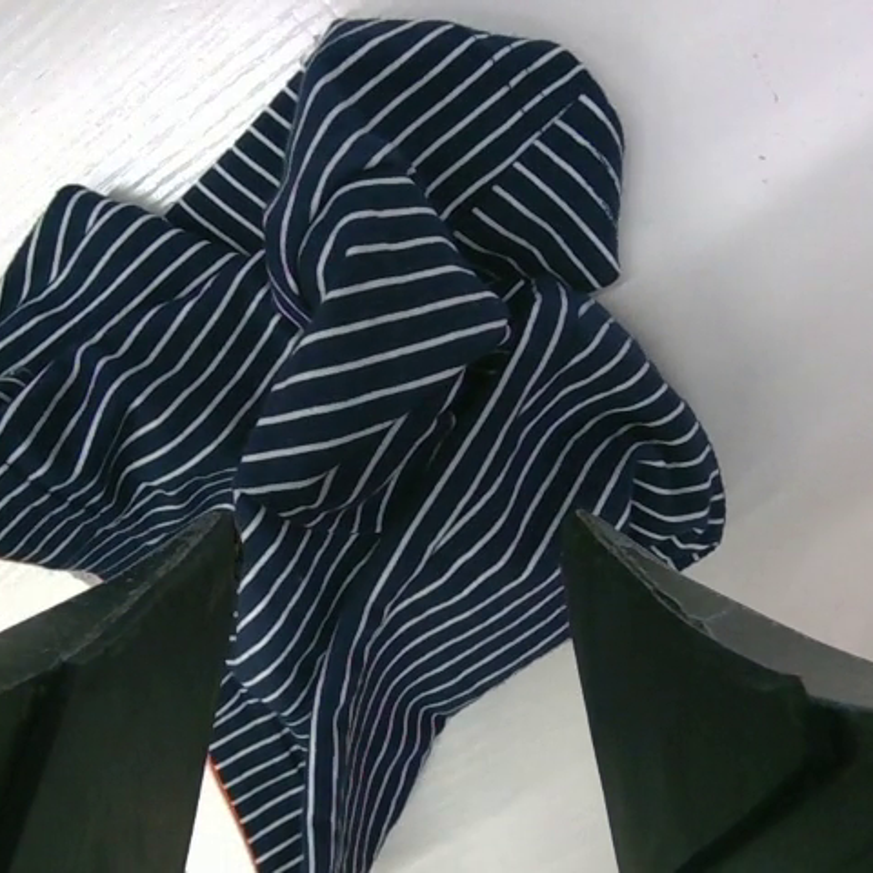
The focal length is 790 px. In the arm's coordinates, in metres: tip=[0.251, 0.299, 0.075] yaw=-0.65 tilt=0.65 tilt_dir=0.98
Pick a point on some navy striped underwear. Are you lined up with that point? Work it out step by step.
Navy striped underwear: at (321, 353)
Where the gripper would land if lowered straight down: (406, 468)
Gap right in the picture: about -0.017 m
Gap up in the picture: about 0.030 m
Picture right, in the arm's axes = (cos(yaw), sin(yaw)) = (cos(-0.65), sin(-0.65)) = (0.796, -0.605)
Picture up, in the arm's axes = (-sin(yaw), cos(yaw)) = (0.605, 0.796)
Move = gap right * picture right + gap up * picture up = -0.017 * (0.796, -0.605) + 0.030 * (0.605, 0.796) = (0.005, 0.034) m
New position = tip + move = (0.251, 0.299) + (0.005, 0.034) = (0.256, 0.333) m
Length of the move = sqrt(0.005^2 + 0.034^2) = 0.034 m
Lined up (within 0.02 m)? 0.034 >= 0.02, so no
